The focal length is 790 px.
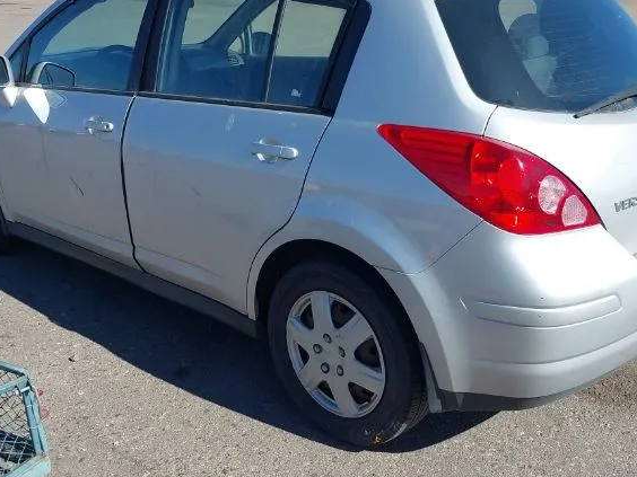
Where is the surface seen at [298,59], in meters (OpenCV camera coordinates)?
(-0.08, -0.70, 3.05)

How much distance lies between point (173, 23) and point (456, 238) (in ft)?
5.99

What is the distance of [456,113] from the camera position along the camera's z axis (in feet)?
8.38

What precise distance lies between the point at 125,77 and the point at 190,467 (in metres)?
1.84

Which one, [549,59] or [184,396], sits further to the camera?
[184,396]

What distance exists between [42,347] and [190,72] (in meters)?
1.53

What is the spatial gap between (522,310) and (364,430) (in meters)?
0.86

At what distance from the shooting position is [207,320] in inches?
164

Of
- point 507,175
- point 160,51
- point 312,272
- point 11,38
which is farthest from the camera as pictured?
point 11,38

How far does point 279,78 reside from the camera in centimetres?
311

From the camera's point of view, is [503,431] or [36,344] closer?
[503,431]

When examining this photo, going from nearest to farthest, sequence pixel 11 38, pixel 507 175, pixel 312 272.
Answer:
pixel 507 175 → pixel 312 272 → pixel 11 38

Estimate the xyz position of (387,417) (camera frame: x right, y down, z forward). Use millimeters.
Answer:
(252, 651, 2904)

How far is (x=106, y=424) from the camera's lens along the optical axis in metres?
3.23

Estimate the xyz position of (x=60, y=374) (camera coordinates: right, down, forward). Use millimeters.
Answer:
(-1178, 623, 3608)

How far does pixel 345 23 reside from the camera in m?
2.91

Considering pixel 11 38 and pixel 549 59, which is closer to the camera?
pixel 549 59

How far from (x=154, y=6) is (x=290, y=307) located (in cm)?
160

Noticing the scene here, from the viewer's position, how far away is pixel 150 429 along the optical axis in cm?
320

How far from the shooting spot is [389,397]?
287 centimetres

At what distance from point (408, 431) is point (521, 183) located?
1204mm

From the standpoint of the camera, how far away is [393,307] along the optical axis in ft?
9.07

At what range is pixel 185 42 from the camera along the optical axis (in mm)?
3614
